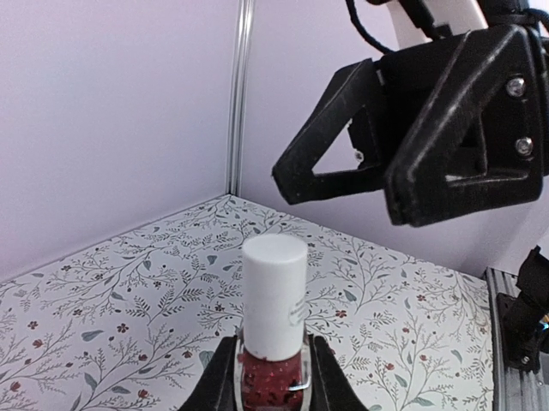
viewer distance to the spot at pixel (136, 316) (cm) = 36.0
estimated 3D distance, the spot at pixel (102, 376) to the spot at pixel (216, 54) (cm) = 72.6
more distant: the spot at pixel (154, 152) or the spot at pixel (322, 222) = spot at pixel (322, 222)
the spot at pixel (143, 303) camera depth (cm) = 38.7
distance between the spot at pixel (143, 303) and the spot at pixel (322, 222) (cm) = 48.9
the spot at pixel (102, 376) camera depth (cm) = 25.7
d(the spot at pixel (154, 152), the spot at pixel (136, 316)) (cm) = 38.2
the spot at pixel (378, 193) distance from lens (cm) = 64.5
